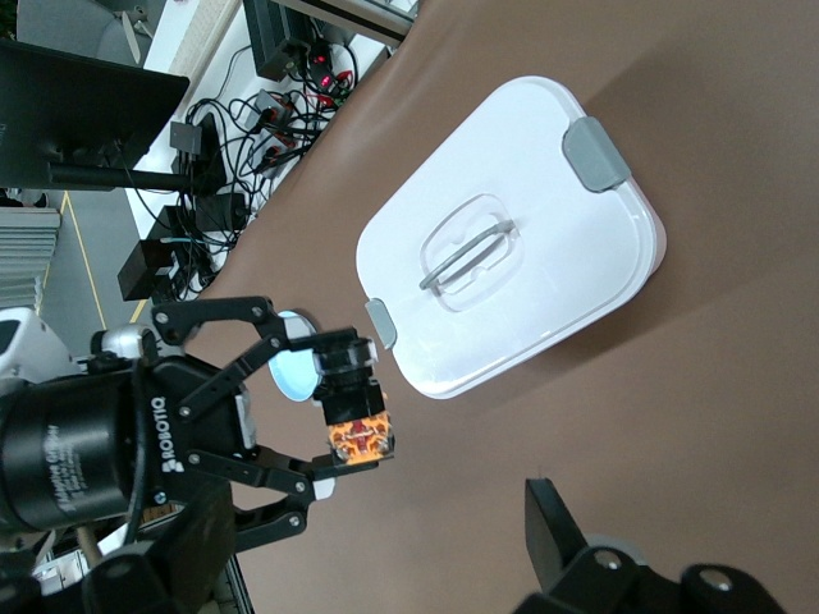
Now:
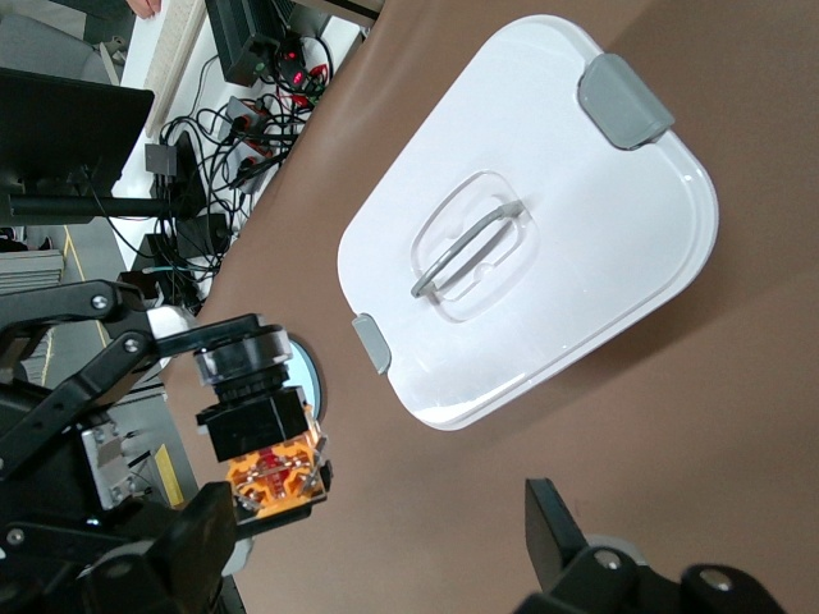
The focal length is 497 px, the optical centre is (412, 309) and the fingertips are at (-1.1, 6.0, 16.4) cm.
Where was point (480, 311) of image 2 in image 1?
[473, 304]
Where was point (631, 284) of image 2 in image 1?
[590, 293]
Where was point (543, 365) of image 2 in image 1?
[520, 350]
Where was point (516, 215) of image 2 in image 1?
[508, 231]
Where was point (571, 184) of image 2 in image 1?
[552, 213]
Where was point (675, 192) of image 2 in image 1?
[625, 227]
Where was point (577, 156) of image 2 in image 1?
[558, 192]
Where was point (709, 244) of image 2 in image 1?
[648, 267]
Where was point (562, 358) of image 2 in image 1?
[534, 346]
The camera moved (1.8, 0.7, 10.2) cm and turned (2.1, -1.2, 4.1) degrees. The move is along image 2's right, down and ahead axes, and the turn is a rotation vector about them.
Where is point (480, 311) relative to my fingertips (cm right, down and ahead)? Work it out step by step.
Match in image 1: (473, 304)
Lens distortion: small
Without the rotation = (473, 304) rotated by (-2.1, 1.2, -4.1) degrees = (484, 317)
Parallax in y = 317 - 311 = 6 px, too small to triangulate
Depth by eye ≈ 41.3 cm
Right of the camera = (x - centre x) · depth / focal length = (480 - 412) · 41.3 / 497 = 5.7 cm
Down from the camera = (y - centre y) · depth / focal length = (311 - 309) · 41.3 / 497 = 0.2 cm
From the fingertips = (right, down, depth) - fingertips = (5.7, 0.2, 41.3) - (-1.1, 6.0, 16.4) = (6.8, -5.8, 24.9) cm
Between the fingers? no
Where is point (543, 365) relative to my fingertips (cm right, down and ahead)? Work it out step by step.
Match in image 1: (520, 350)
Lens distortion: small
Without the rotation = (520, 350) rotated by (-2.1, 1.2, -4.1) degrees = (535, 360)
Parallax in x = 535 - 543 = -8 px, too small to triangulate
Depth by eye ≈ 38.0 cm
Right of the camera = (x - centre x) · depth / focal length = (543 - 412) · 38.0 / 497 = 10.0 cm
Down from the camera = (y - centre y) · depth / focal length = (365 - 309) · 38.0 / 497 = 4.3 cm
From the fingertips = (right, down, depth) - fingertips = (10.0, 4.3, 38.0) - (-1.1, 6.0, 16.4) = (11.1, -1.7, 21.6) cm
Between the fingers? no
